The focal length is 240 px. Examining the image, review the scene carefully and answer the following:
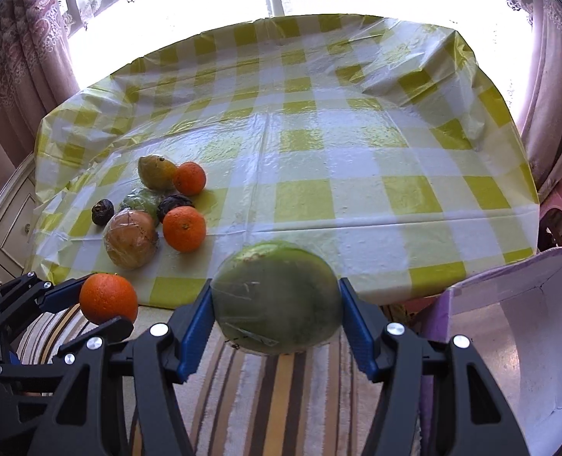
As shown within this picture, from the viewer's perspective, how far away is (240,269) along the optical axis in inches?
3.92

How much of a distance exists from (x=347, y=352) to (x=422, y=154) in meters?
0.249

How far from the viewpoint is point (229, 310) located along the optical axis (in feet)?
0.329

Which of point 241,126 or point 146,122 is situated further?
point 146,122

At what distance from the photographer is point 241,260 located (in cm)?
10.0

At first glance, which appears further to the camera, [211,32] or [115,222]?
[211,32]

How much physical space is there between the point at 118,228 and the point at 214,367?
0.156m

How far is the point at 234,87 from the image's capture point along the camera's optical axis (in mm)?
476

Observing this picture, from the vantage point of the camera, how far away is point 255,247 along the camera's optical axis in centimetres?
10.3

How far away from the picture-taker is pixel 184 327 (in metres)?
0.079

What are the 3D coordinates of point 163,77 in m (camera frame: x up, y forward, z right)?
(0.421, 0.505, -0.329)

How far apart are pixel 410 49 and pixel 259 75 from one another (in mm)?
341

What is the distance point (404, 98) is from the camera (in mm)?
321

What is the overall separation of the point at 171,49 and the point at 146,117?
0.221 m

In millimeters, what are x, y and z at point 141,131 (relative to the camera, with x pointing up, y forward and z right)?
(222, 447, -321)

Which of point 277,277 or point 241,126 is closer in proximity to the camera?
point 277,277

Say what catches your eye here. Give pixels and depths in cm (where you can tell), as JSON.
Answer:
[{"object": "striped cushion", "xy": [279, 401], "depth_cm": 12.0}, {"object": "yellow checked tablecloth", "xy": [318, 156], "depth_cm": 27.5}, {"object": "wrapped brown fruit", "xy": [130, 238], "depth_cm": 19.3}, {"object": "yellow-green fruit", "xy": [155, 172], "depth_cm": 24.0}, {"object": "wrapped green fruit", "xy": [139, 201], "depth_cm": 23.0}, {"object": "pink stool", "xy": [560, 217]}]

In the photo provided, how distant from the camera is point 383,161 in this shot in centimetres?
25.3
